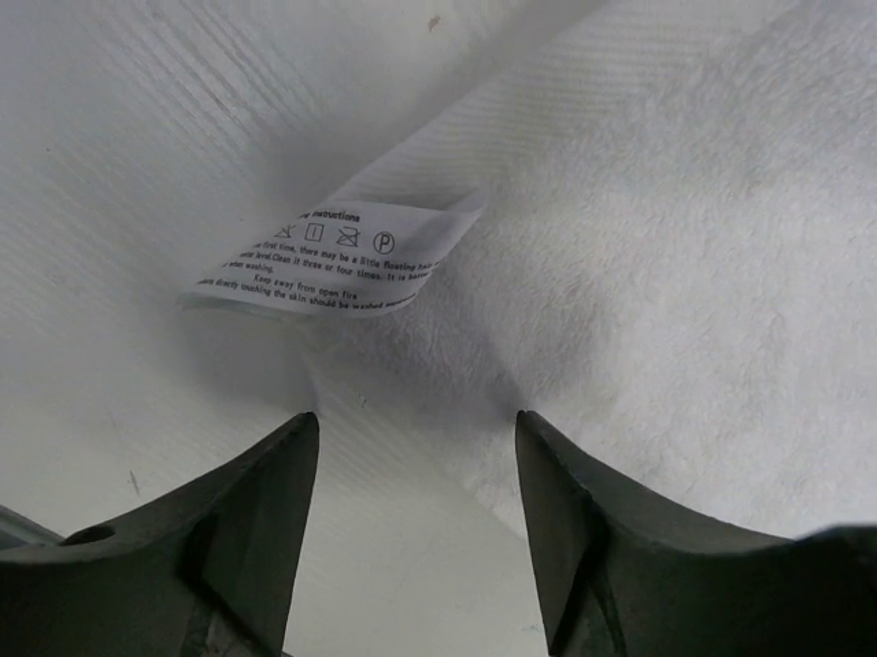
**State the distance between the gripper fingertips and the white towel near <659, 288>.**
Approximately 74 mm.

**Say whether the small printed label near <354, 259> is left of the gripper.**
Yep.

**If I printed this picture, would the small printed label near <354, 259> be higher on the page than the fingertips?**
Yep.

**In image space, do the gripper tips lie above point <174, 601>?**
Yep.

